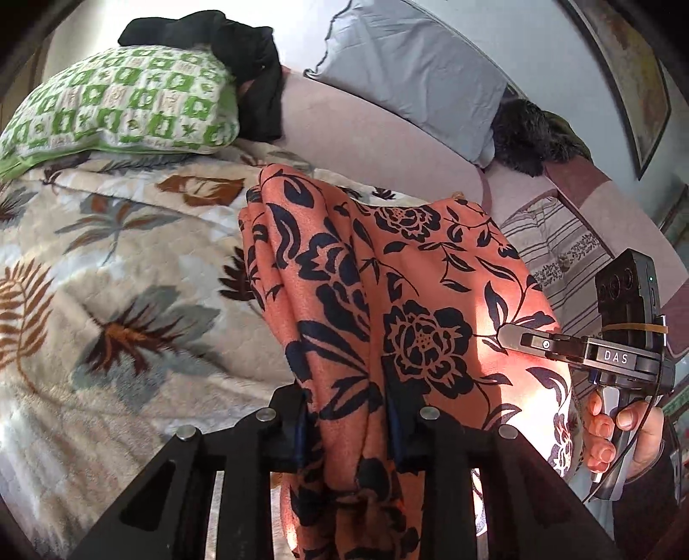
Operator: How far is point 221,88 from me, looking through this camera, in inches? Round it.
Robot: 12 in.
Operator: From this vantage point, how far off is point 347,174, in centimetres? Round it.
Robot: 54 cm.
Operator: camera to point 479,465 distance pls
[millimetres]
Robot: 62 mm.
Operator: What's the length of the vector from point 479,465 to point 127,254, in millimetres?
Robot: 328 mm.
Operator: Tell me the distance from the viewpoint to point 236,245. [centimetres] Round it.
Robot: 30 cm.
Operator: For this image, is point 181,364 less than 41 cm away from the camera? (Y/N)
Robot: Y.
